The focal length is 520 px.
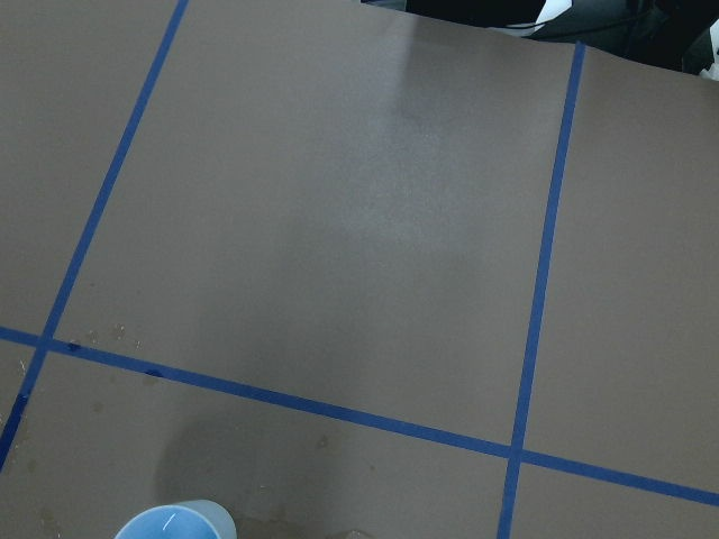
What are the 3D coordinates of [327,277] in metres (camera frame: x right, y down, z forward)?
(-0.028, 0.009, 0.451)

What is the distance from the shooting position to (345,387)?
16.84 inches

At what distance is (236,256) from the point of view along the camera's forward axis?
1.487ft

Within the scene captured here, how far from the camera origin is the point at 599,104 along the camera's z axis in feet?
1.642

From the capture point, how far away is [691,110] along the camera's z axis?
0.502 metres

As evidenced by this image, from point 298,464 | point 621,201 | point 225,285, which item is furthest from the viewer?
point 621,201

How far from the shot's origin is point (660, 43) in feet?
1.806

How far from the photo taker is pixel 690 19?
1.724 ft

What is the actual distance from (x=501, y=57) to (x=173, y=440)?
461 millimetres

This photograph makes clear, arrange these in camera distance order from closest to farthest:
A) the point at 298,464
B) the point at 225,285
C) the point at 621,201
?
the point at 298,464 < the point at 225,285 < the point at 621,201

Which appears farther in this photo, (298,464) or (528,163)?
(528,163)

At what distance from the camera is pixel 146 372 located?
1.399ft

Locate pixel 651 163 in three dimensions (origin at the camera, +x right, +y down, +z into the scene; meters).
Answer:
(0.274, -0.098, 0.487)

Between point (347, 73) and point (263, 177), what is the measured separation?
13.4 centimetres

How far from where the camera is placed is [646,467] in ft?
1.372

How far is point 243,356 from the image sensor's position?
0.432m

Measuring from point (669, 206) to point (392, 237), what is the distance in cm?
25.8

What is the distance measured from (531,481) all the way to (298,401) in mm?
198

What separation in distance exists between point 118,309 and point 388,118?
0.296m

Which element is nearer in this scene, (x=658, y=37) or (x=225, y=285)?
(x=225, y=285)

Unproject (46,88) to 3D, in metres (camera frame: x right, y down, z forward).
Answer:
(-0.297, -0.170, 0.490)

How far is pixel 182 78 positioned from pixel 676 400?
528mm

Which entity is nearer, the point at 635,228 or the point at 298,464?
the point at 298,464
